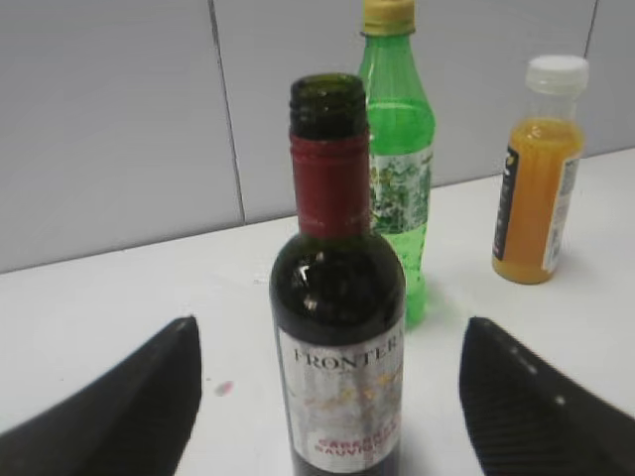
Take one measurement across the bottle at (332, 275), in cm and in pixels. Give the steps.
Physical size ≈ 5.5 cm
Opposite edges: (271, 275), (403, 275)
Apparent size = 403 - 271 = 132 px
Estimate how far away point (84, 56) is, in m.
0.429
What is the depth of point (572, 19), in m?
0.547
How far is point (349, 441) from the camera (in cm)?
21.7
